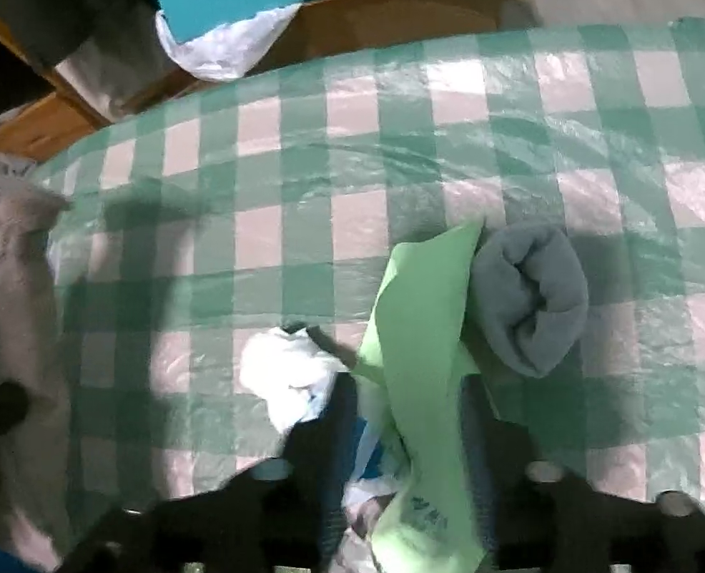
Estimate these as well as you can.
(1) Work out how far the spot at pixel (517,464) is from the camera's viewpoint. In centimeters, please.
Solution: 8.0 cm
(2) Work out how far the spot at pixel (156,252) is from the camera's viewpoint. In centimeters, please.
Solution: 26.2 cm
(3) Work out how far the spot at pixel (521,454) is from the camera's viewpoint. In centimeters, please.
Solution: 8.3 cm
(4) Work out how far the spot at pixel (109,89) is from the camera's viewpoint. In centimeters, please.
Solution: 64.0 cm
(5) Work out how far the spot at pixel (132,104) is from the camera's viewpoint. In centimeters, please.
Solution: 69.8 cm
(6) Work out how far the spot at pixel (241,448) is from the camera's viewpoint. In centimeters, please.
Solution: 22.2 cm
